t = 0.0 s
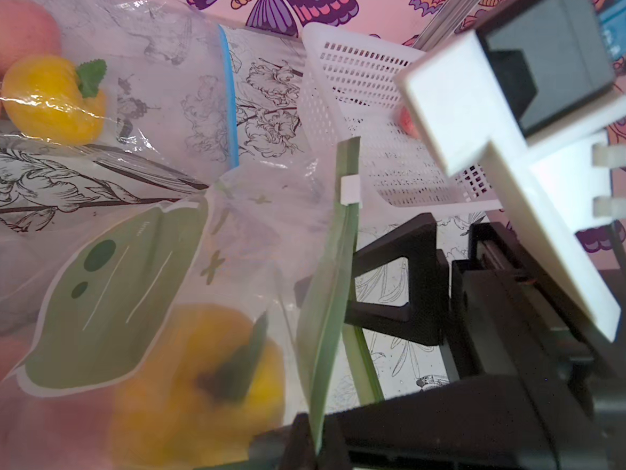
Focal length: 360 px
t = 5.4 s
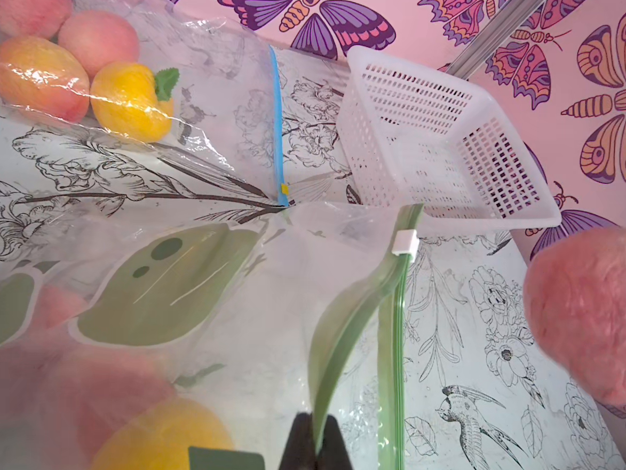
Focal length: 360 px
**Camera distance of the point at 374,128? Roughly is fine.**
43 centimetres

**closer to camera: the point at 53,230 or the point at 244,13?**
the point at 53,230

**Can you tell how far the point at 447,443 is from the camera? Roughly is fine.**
40 centimetres

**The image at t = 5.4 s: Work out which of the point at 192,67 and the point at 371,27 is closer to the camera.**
the point at 192,67

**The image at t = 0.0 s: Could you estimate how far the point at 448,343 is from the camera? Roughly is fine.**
18 centimetres

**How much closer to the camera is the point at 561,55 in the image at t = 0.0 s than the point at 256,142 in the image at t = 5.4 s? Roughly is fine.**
38 centimetres

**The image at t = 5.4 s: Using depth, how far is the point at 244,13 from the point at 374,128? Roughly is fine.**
30 centimetres

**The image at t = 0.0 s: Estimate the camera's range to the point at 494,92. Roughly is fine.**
9 centimetres

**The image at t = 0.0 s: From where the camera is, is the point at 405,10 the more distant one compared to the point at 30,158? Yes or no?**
yes

